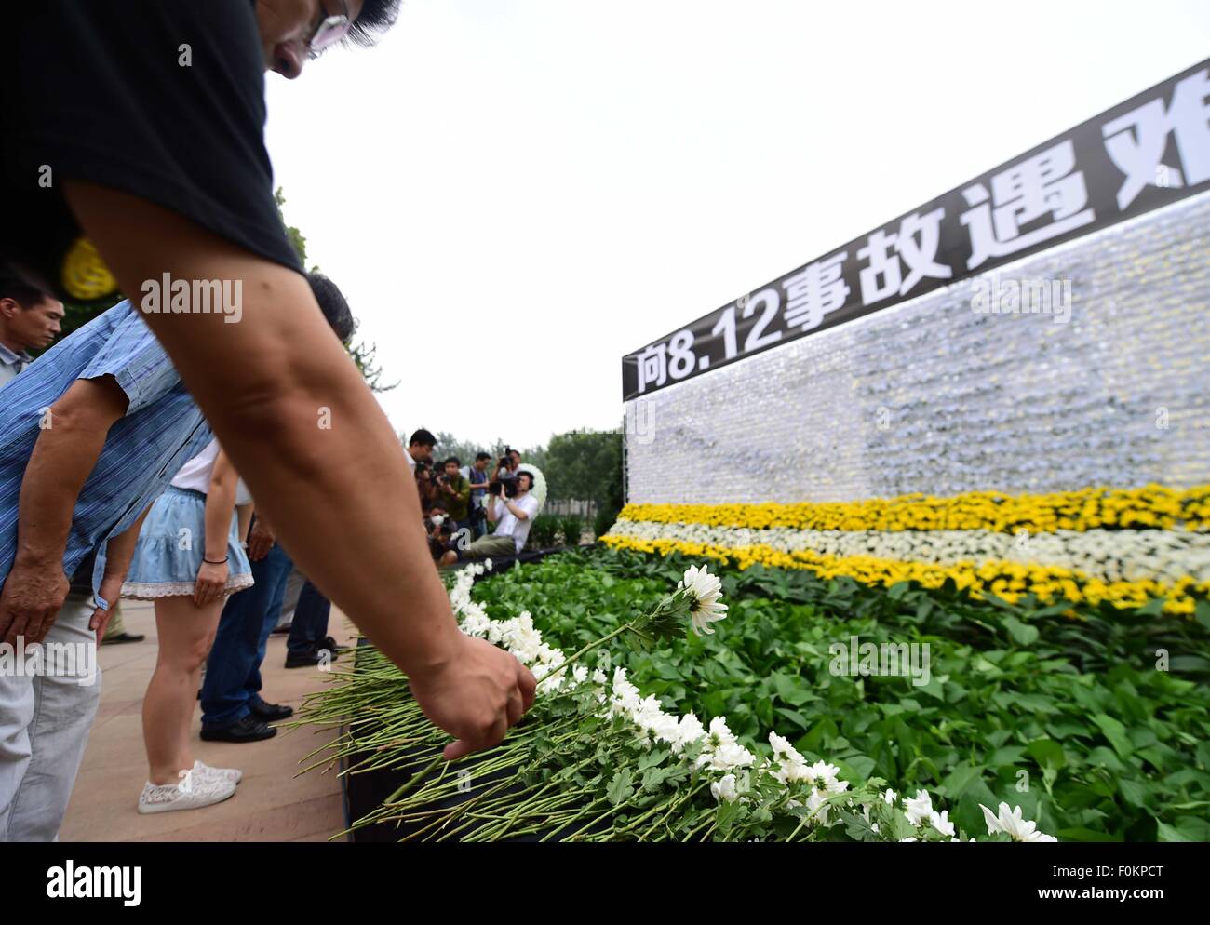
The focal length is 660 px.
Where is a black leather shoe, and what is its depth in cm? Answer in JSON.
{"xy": [240, 731], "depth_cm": 205.0}
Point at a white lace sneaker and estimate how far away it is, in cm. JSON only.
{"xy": [184, 794], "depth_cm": 159.6}
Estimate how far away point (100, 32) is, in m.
0.59
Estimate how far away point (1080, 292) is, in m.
3.54
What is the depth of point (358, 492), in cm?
60.3
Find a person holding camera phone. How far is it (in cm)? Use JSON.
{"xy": [504, 519], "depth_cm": 474.0}
